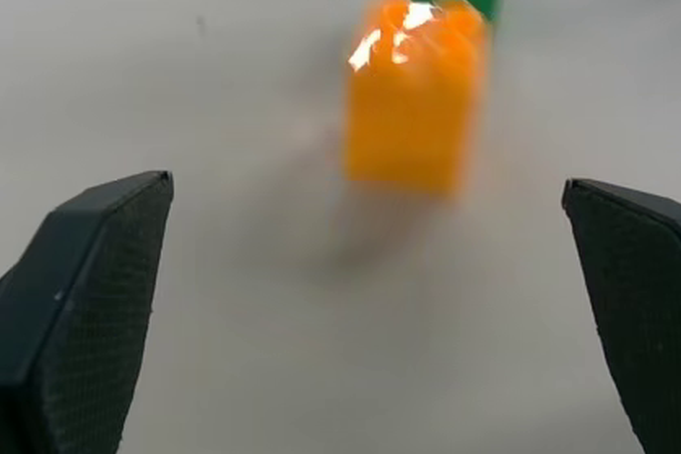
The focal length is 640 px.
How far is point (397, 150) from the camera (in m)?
0.17
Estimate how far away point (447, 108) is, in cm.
16.4
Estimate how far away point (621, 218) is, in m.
0.08
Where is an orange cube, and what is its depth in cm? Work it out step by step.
Pixel: (416, 64)
Endpoints: (401, 187), (424, 3)
Span in pixels = sqrt((424 - 401)**2 + (187 - 3)**2) = 185 px
Actual span ~ 5.1 cm
Distance from the camera = focal length * actual span / span in pixels = 640 * 5.1 / 185 = 17.6 cm
